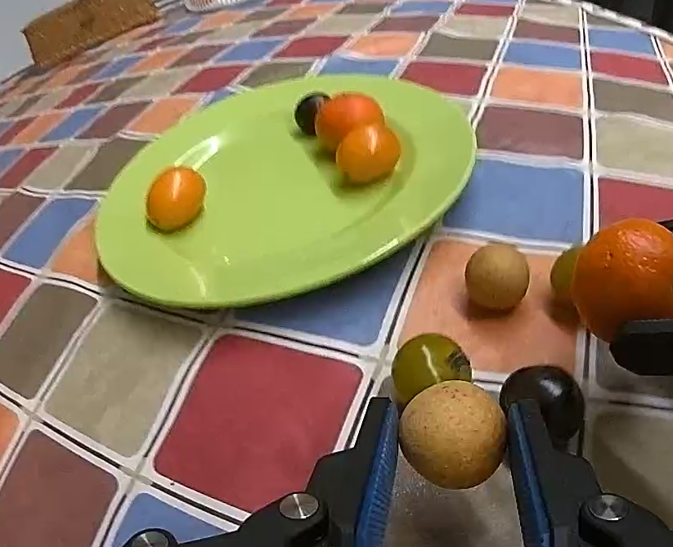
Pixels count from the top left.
depth to point x=24, y=352 ... 23.5 centimetres.
point x=524, y=208 camera range ... 23.7 centimetres.
measured distance point x=298, y=154 to point x=155, y=108 ... 21.7 centimetres.
further back: point x=118, y=376 or point x=298, y=154 ... Point x=298, y=154.
